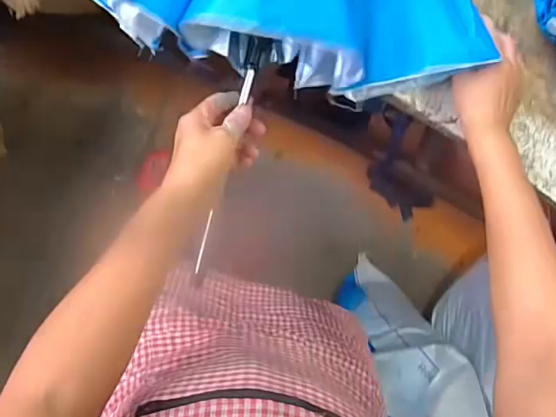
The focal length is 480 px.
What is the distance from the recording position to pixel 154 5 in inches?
14.65

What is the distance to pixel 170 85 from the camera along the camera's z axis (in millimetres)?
1153

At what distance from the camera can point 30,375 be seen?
28.1 cm

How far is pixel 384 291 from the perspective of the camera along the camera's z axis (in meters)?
1.215

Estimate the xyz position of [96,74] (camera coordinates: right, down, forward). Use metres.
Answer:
(-0.440, -0.337, 1.089)

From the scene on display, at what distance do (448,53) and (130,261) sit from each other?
0.329 meters

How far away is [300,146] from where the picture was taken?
1.217 metres

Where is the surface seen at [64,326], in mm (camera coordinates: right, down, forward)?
(-149, 82, 305)

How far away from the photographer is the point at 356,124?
4.013ft

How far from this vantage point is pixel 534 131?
505mm

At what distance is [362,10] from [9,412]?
17.69 inches

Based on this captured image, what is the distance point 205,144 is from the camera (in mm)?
396

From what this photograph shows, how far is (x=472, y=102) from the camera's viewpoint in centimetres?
41.7

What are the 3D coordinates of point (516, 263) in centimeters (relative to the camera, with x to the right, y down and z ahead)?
(19.4, 4.1, 35.0)
